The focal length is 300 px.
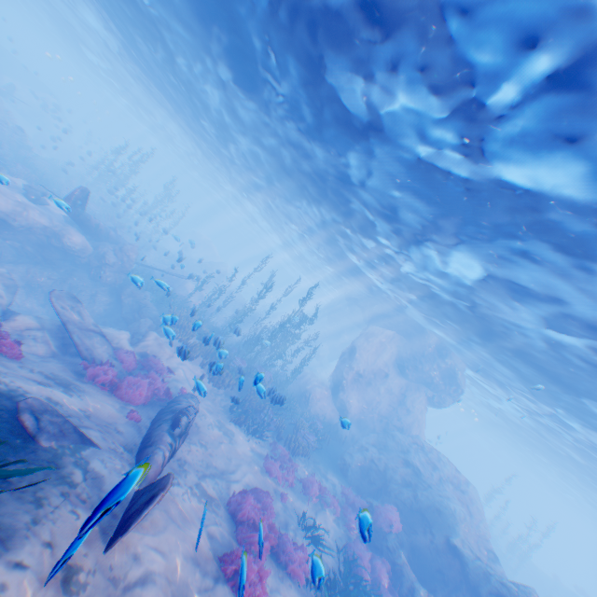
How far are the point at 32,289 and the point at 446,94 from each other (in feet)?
75.5

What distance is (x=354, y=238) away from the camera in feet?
67.7

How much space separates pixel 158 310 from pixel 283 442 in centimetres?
1219

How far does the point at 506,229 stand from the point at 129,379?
537 inches

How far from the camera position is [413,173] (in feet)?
34.6

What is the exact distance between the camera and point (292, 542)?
34.0ft

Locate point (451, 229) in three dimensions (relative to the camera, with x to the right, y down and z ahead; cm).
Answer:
(595, -271, 1165)

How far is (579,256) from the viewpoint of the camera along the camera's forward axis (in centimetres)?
834

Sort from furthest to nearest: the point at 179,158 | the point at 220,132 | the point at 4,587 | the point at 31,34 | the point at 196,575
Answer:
1. the point at 31,34
2. the point at 179,158
3. the point at 220,132
4. the point at 196,575
5. the point at 4,587

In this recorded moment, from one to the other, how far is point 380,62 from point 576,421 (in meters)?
23.1

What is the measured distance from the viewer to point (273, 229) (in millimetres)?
42844

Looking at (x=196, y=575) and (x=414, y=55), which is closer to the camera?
(x=196, y=575)

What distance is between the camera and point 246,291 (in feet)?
259

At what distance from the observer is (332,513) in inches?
548

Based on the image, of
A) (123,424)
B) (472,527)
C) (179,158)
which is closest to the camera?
(123,424)

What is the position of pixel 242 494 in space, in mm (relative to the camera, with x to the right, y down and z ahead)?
(-1798, 6362, 9672)

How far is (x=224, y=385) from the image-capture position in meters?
17.2

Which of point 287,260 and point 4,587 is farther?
point 287,260

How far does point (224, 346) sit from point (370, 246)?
12634 mm

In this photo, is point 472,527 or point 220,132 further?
point 220,132

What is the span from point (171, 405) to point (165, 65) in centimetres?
2177

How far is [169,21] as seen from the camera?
1455 cm

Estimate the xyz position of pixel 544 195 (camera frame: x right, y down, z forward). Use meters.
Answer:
(6.25, -2.62, 7.59)
